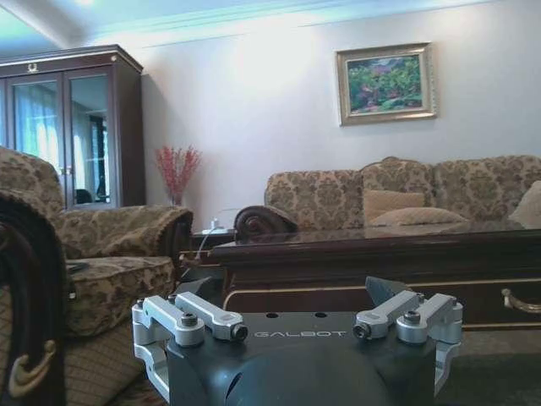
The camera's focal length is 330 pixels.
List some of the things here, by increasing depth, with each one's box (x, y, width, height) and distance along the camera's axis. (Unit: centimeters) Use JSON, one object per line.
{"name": "dark wooden side table", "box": [210, 222, 331, 107], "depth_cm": 70.0}
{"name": "brown floral sofa", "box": [0, 148, 192, 258], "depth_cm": 86.7}
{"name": "beige pillow", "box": [371, 207, 96, 19], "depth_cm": 194.3}
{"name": "dark wooden side table", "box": [191, 229, 44, 22], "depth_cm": 212.5}
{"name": "brown floral sofa", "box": [235, 156, 306, 83], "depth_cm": 240.1}
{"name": "beige pillow", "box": [363, 190, 61, 36], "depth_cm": 243.2}
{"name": "dark wooden cabinet", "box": [0, 46, 145, 163], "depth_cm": 279.6}
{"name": "framed flower painting", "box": [336, 42, 100, 83], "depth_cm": 288.1}
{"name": "red decorative branches", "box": [155, 145, 46, 60], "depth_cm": 294.1}

